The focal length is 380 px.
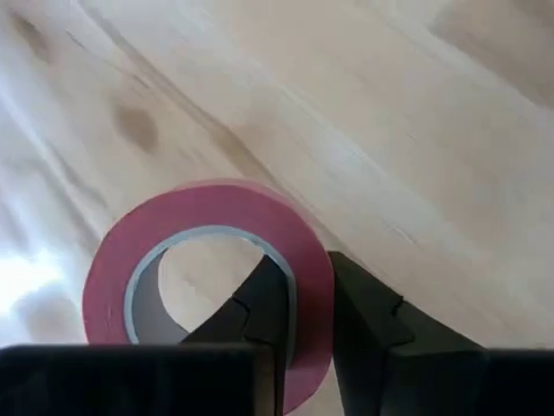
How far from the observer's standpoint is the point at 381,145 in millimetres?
151

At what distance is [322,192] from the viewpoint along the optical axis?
160mm

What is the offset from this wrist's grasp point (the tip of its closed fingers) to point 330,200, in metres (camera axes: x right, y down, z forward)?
(0.014, -0.023, 0.049)

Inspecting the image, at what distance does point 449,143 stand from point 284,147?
0.221 ft

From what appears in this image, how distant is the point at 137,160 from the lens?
8.04 inches

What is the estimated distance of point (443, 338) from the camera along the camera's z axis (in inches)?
2.41

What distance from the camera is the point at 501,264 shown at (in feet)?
0.433

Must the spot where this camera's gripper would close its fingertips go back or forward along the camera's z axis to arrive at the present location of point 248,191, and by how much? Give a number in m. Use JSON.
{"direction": "back", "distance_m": 0.026}

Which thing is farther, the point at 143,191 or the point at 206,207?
the point at 143,191

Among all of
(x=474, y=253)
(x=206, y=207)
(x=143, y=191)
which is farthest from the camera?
(x=143, y=191)

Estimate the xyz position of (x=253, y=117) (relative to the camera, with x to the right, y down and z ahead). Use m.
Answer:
(-0.011, -0.042, 0.175)

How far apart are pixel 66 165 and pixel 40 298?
86 millimetres

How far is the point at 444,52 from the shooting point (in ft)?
0.468

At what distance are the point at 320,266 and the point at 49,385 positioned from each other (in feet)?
0.197

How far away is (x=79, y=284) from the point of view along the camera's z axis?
219 mm

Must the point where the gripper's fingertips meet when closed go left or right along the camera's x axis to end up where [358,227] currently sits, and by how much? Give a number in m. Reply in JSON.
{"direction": "right", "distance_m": 0.025}

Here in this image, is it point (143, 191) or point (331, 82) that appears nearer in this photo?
point (331, 82)

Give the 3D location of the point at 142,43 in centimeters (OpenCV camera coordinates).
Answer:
(-7.5, -9.2, 20.7)

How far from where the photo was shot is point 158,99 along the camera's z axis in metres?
0.200

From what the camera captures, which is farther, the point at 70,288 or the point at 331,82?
the point at 70,288

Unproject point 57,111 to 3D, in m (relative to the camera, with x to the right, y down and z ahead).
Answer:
(-0.140, -0.061, 0.234)

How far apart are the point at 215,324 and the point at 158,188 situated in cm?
14.5

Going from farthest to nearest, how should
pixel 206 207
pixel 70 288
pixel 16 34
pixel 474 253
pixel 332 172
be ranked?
pixel 16 34 → pixel 70 288 → pixel 332 172 → pixel 474 253 → pixel 206 207

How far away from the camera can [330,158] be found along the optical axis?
6.27 inches

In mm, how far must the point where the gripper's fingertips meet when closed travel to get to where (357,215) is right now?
53

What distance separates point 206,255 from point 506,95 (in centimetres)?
14.2

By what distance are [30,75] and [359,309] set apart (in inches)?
10.78
